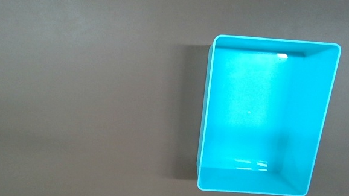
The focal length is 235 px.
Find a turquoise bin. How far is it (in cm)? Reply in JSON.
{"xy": [206, 114], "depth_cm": 46.9}
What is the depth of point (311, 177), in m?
0.601
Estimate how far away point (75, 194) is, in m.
0.622
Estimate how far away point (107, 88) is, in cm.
55.7
